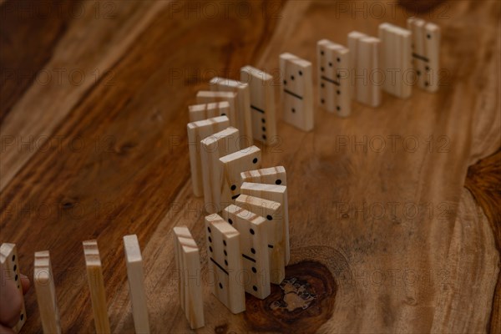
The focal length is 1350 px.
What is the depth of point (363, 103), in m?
0.840
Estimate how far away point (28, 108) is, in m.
0.839
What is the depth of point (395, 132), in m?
0.802
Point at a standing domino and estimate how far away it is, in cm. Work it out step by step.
Position in the image: (189, 276)
Edges: (182, 226), (196, 327)
Apparent size = √((196 − 182)² + (327 − 226)²) = 102 px
Physical size ≈ 4.8 cm
Depth = focal length × physical size ÷ apparent size = 1350 × 4.8 ÷ 102 = 63.5 cm
